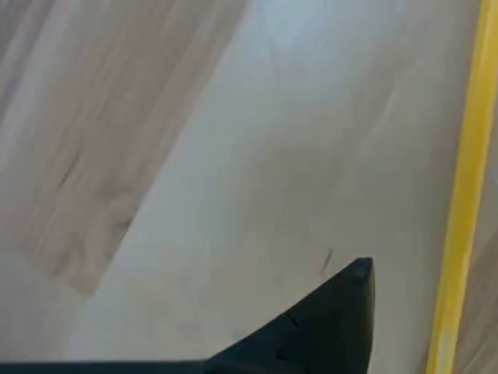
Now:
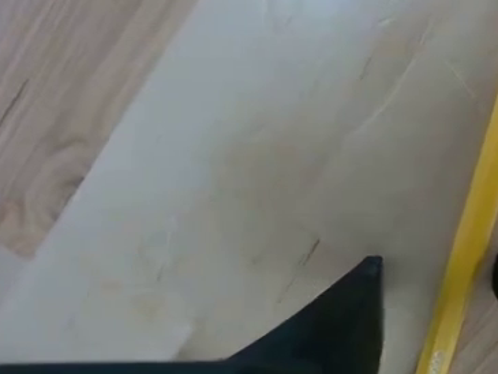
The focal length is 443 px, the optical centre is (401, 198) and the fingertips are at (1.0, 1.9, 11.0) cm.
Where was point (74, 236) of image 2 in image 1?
[126, 270]
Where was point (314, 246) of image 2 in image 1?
[328, 258]
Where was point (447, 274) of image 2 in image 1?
[444, 266]
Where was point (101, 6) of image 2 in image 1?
[141, 80]
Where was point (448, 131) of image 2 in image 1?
[428, 145]
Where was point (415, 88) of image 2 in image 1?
[397, 113]
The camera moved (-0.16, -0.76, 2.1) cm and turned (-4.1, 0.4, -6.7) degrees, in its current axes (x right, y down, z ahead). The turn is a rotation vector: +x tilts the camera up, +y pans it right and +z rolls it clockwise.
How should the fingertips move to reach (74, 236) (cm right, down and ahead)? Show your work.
In image 1: (126, 270)
Lens distortion: small
Corrected for the turn = (126, 270) rotated by (4.1, -0.4, 6.7) degrees = (119, 206)
Shift in x = 119 - 74 = 45 px
Pixels from centre = 119 - 401 = -282 px
Depth = (focal length * move right - pixels from centre * move ahead) / shift = (443 * (-0.16) - (-282) * 2.1) / 45 = (-70.88 - (-592.2)) / 45 = 521.32 / 45 = 11.6 cm
Right of the camera = (x - centre x) * depth / focal length = (74 - 401) * 11.6 / 443 = -8.6 cm
Down from the camera = (y - centre y) * depth / focal length = (236 - 198) * 11.6 / 443 = 1.0 cm
Offset = (right, down, depth) - fingertips = (-8.6, 1.0, 11.6) - (1.0, 1.9, 11.0) = (-9.6, -0.9, 0.6) cm
Between the fingers? no
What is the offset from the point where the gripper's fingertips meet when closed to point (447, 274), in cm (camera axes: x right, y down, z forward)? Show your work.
In image 1: (444, 266)
Lens distortion: small
Corrected for the turn = (444, 266) rotated by (4.1, -0.4, 6.7) degrees = (434, 238)
Shift in y = 238 - 274 = -36 px
Pixels from centre = 238 - 198 = 40 px
Depth = (focal length * move down - pixels from centre * move ahead) / shift = (443 * (-0.76) - 40 * 2.1) / (-36) = (-336.68 - 84) / (-36) = -420.68 / (-36) = 11.7 cm
Right of the camera = (x - centre x) * depth / focal length = (447 - 401) * 11.7 / 443 = 1.2 cm
Down from the camera = (y - centre y) * depth / focal length = (274 - 198) * 11.7 / 443 = 2.0 cm
Offset = (right, down, depth) - fingertips = (1.2, 2.0, 11.7) - (1.0, 1.9, 11.0) = (0.2, 0.1, 0.7) cm
Between the fingers? maybe
